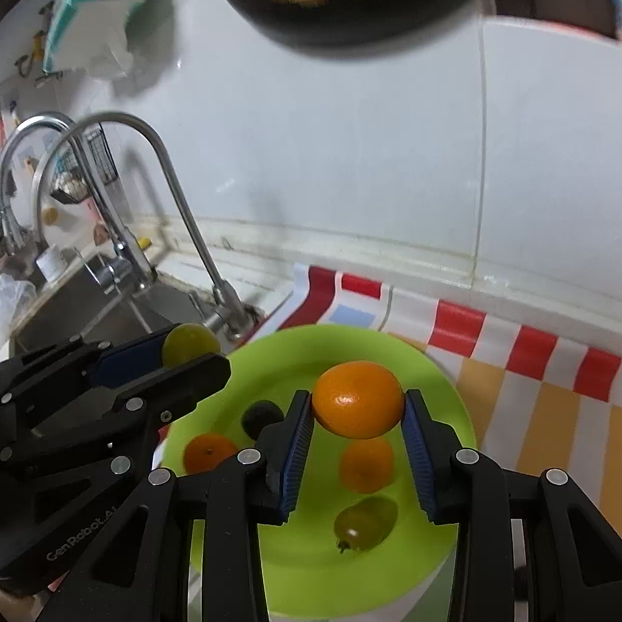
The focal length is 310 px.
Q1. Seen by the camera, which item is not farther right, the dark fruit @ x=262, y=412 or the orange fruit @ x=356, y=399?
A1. the dark fruit

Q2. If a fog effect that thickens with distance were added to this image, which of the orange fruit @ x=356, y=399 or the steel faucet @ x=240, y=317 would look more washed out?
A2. the steel faucet

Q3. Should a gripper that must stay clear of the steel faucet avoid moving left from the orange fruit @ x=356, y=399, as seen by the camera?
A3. yes

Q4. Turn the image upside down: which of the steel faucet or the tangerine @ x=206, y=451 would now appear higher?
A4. the tangerine

